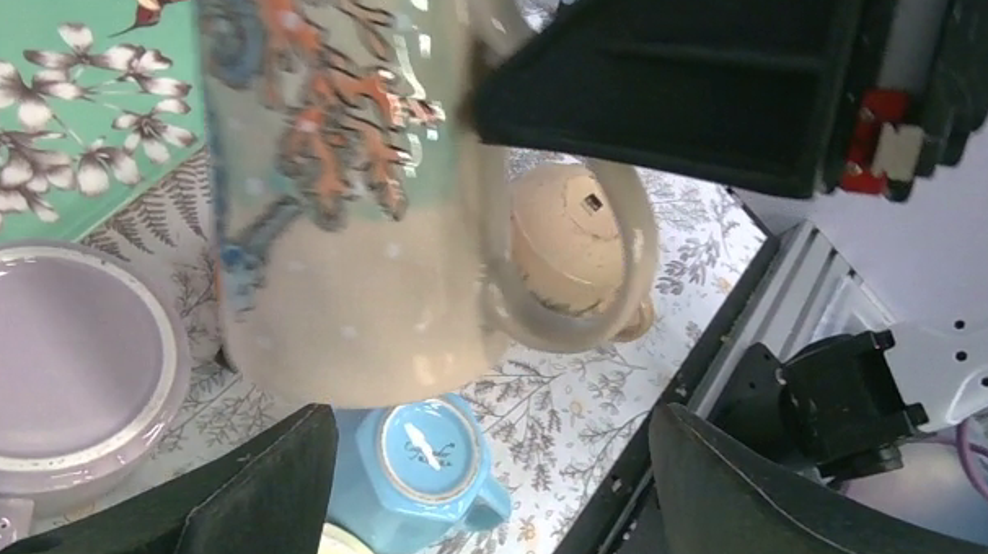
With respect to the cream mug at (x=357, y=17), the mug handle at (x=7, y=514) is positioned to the left in the frame.
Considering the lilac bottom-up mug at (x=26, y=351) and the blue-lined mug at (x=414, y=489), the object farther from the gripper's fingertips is the lilac bottom-up mug.
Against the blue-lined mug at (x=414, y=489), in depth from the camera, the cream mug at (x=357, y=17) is closer.
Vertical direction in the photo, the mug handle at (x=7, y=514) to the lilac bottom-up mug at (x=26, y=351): up.
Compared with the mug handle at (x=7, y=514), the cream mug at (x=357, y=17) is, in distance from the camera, closer.
